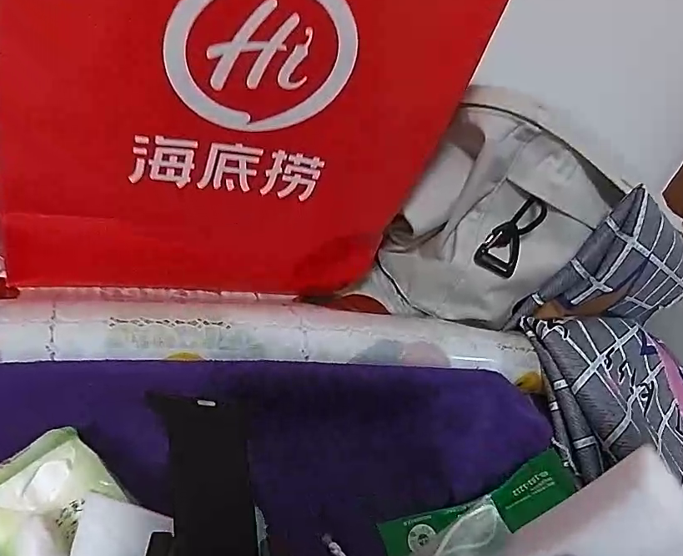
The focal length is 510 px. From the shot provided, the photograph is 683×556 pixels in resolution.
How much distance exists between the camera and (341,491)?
23.8cm

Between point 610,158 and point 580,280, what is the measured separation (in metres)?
0.10

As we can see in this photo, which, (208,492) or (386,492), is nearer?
(208,492)

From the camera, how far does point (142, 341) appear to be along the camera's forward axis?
215mm

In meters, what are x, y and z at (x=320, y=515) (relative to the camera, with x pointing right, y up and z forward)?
(-0.007, -0.111, 0.224)

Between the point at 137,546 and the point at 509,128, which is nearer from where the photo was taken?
the point at 137,546

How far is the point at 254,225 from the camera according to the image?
27.7 cm

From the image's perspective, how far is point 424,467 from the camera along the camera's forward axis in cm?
26.9

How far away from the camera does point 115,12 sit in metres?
0.17

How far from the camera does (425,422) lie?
0.28 metres

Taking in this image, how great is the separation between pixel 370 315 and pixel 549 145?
173 millimetres

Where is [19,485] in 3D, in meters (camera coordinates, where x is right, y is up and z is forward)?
(-0.117, -0.072, 0.149)

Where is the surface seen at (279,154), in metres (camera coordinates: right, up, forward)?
(-0.028, 0.062, 0.251)

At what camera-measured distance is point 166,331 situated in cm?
22.4

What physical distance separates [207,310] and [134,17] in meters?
0.14

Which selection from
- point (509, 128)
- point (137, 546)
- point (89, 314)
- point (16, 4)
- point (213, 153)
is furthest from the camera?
point (509, 128)

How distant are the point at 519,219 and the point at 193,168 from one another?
225 mm

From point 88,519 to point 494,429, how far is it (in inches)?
9.26

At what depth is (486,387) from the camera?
30.5 cm

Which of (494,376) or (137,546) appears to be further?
(494,376)

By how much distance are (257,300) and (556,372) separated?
0.700 feet

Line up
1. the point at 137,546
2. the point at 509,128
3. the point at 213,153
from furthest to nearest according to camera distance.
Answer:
the point at 509,128 > the point at 213,153 > the point at 137,546

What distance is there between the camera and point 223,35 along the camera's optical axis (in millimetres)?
199
